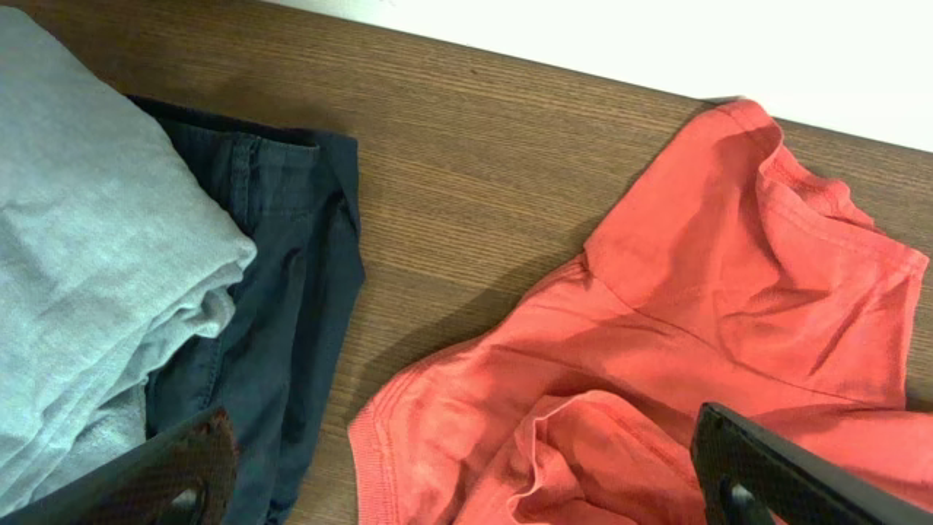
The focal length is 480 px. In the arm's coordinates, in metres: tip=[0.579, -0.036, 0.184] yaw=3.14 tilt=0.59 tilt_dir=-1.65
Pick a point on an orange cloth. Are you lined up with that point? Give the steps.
Orange cloth: at (731, 299)
Where the gripper would land: (451, 364)
Offset right in the image: about 0.169 m
Offset up in the image: about 0.038 m
Image right, in the arm's axes = (cos(yaw), sin(yaw)) = (cos(3.14), sin(3.14)) = (-1.000, 0.002)
Image up, in the arm's axes = (-sin(yaw), cos(yaw)) = (-0.002, -1.000)
Move = offset right * image right + offset up * image up = 0.169 * (-1.000, 0.002) + 0.038 * (-0.002, -1.000) = (-0.169, -0.038) m
Goal = tip + move = (0.579, -0.036) + (-0.169, -0.038) = (0.410, -0.074) m
Length of the move = sqrt((-0.169)^2 + (-0.038)^2) = 0.173 m
Lined up (within 0.02 m)? 0.173 >= 0.02, so no
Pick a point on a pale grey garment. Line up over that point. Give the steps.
Pale grey garment: at (127, 253)
Where the gripper would land: (451, 364)
Offset right in the image: about -0.136 m
Offset up in the image: about 0.050 m
Image right, in the arm's axes = (cos(yaw), sin(yaw)) = (cos(3.14), sin(3.14)) = (-1.000, 0.002)
Image up, in the arm's axes = (-sin(yaw), cos(yaw)) = (-0.002, -1.000)
Move = offset right * image right + offset up * image up = -0.136 * (-1.000, 0.002) + 0.050 * (-0.002, -1.000) = (0.136, -0.050) m
Goal = tip + move = (0.579, -0.036) + (0.136, -0.050) = (0.715, -0.086) m
Length of the move = sqrt(0.136^2 + (-0.050)^2) = 0.145 m
Lined up before moving (within 0.02 m)? 0.145 >= 0.02, so no
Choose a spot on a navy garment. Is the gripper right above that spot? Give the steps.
Navy garment: at (277, 174)
Where the gripper would land: (451, 364)
Offset right in the image: about -0.089 m
Offset up in the image: about 0.096 m
Image right, in the arm's axes = (cos(yaw), sin(yaw)) = (cos(3.14), sin(3.14)) = (-1.000, 0.002)
Image up, in the arm's axes = (-sin(yaw), cos(yaw)) = (-0.002, -1.000)
Move = offset right * image right + offset up * image up = -0.089 * (-1.000, 0.002) + 0.096 * (-0.002, -1.000) = (0.089, -0.096) m
Goal = tip + move = (0.579, -0.036) + (0.089, -0.096) = (0.668, -0.132) m
Length of the move = sqrt(0.089^2 + (-0.096)^2) = 0.131 m
Lined up (within 0.02 m)? 0.131 >= 0.02, so no
